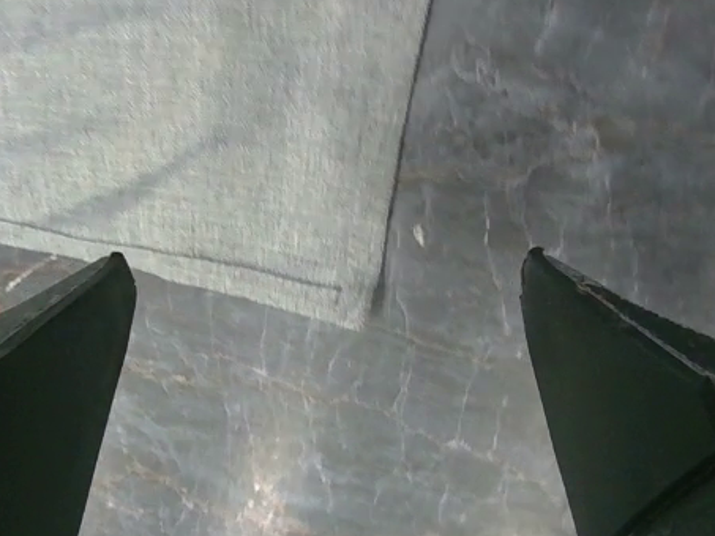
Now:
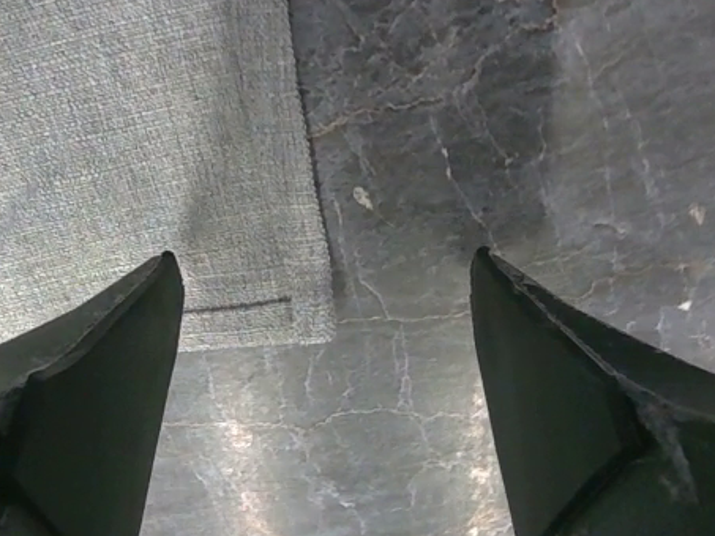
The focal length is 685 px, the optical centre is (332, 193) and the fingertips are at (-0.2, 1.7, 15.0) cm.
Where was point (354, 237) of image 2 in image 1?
[403, 261]
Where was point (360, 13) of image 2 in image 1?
[459, 104]
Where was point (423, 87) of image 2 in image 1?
[487, 171]
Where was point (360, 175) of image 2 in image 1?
[422, 217]
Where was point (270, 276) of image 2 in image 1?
[334, 267]
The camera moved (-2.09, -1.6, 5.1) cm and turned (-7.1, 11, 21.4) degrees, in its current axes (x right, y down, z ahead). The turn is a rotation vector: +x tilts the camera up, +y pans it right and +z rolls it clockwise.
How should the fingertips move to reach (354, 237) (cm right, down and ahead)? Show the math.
Same point in image 1: (403, 261)
Lens distortion: small
With the camera's turn undone = (403, 261) rotated by (7.1, -11, -21.4) degrees = (278, 171)
Parallax in x = 278 - 354 = -76 px
Pixels from centre = 278 - 332 = -54 px
Depth = (focal length · move right - pixels from centre · move ahead) / parallax = (685 · (-2.09) - (-54) · 5.1) / (-76) = (-1431.65 - (-275.4)) / (-76) = -1156.25 / (-76) = 15.2 cm
Right of the camera = (x - centre x) · depth / focal length = (354 - 332) · 15.2 / 685 = 0.5 cm
Down from the camera = (y - centre y) · depth / focal length = (237 - 193) · 15.2 / 685 = 1.0 cm
From the fingertips = (right, down, depth) - fingertips = (0.5, 1.0, 15.2) - (-0.2, 1.7, 15.0) = (0.7, -0.7, 0.2) cm
If I closed now, would that point be between the fingertips? maybe
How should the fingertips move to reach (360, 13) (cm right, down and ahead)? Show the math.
Same point in image 1: (459, 104)
Lens distortion: small
With the camera's turn undone = (459, 104) rotated by (7.1, -11, -21.4) degrees = (273, 2)
Parallax in x = 273 - 360 = -87 px
Pixels from centre = 273 - 332 = -59 px
Depth = (focal length · move right - pixels from centre · move ahead) / parallax = (685 · (-2.09) - (-59) · 5.1) / (-87) = (-1431.65 - (-300.9)) / (-87) = -1130.75 / (-87) = 13.0 cm
Right of the camera = (x - centre x) · depth / focal length = (360 - 332) · 13.0 / 685 = 0.5 cm
Down from the camera = (y - centre y) · depth / focal length = (13 - 193) · 13.0 / 685 = -3.4 cm
From the fingertips = (right, down, depth) - fingertips = (0.5, -3.4, 13.0) - (-0.2, 1.7, 15.0) = (0.7, -5.1, -2.0) cm
If I closed now, would that point be between the fingertips? no
